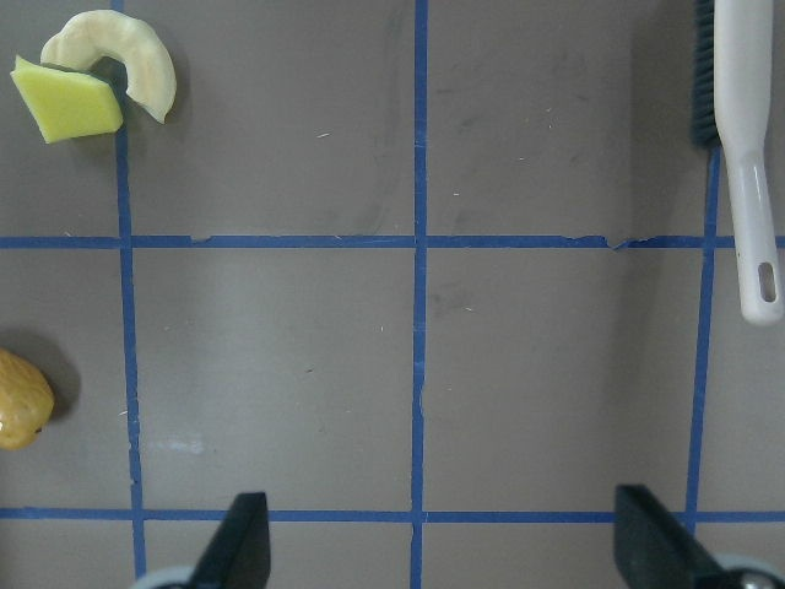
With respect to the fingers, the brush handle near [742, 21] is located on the right.
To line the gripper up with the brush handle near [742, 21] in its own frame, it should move 23 centimetres right and 22 centimetres up.
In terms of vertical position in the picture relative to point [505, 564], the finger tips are further up.
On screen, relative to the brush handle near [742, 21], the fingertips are lower.
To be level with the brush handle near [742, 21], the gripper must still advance 26 centimetres.
